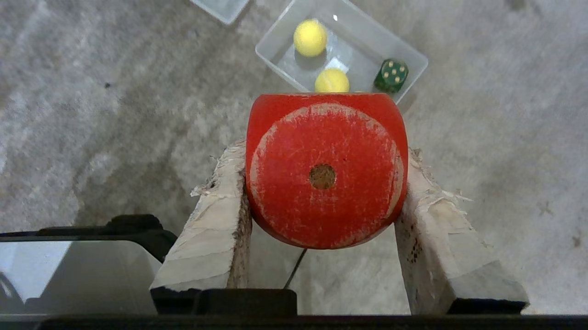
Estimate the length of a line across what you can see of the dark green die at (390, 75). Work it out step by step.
True size ≈ 4.9 cm
Opposite edges: (379, 70), (404, 82)
Size in the image = √((404 - 379)² + (82 - 70)²) = 28 px
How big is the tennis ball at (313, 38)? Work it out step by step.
True size ≈ 6.3 cm
Opposite edges: (293, 38), (326, 38)
Size in the image = 326 - 293 = 33 px
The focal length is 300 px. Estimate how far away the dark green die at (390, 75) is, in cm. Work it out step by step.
Depth = focal length · true size / size in the image = 300 · 4.9 / 28 = 52.5 cm
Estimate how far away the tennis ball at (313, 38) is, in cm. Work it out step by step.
Depth = focal length · true size / size in the image = 300 · 6.3 / 33 = 57.3 cm
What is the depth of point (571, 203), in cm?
57.5
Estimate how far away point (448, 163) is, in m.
0.579
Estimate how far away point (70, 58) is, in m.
0.631
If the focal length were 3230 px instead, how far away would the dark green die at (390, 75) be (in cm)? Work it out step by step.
Depth = focal length · true size / size in the image = 3230 · 4.9 / 28 = 565.3 cm
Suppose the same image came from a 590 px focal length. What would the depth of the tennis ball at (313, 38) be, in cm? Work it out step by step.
Depth = focal length · true size / size in the image = 590 · 6.3 / 33 = 112.6 cm
